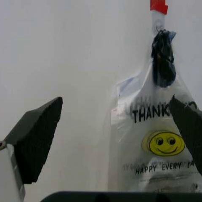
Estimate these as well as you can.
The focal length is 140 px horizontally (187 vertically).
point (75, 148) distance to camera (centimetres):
42.3
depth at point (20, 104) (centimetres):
37.9
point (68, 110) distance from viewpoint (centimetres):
40.4
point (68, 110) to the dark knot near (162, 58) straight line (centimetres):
29.9
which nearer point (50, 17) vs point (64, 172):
point (50, 17)
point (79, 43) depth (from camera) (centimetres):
38.4
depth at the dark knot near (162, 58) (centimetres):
39.2
